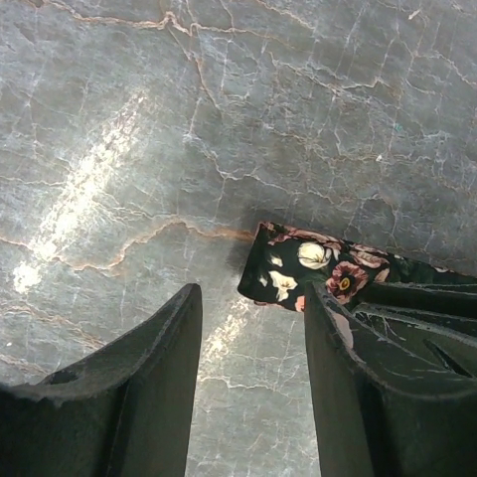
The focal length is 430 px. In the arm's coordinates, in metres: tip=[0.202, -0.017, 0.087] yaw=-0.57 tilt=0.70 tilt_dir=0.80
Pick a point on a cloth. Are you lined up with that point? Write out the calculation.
Cloth: pixel (298, 257)
Spot straight below the gripper: (227, 246)
Gap right in the picture: about 0.033 m
Gap up in the picture: about -0.003 m
Picture right, in the arm's axes = (cos(yaw), sin(yaw)) = (cos(-0.57), sin(-0.57)) = (0.842, -0.540)
Picture up, in the arm's axes = (-sin(yaw), cos(yaw)) = (0.540, 0.842)
Move = gap right * picture right + gap up * picture up = 0.033 * (0.842, -0.540) + (-0.003) * (0.540, 0.842) = (0.026, -0.020) m
Target = tip + move = (0.202, -0.017) + (0.026, -0.020) = (0.228, -0.037) m
Length of the move = sqrt(0.026^2 + (-0.020)^2) = 0.033 m
Lined up (within 0.02 m)? 0.033 >= 0.02, so no
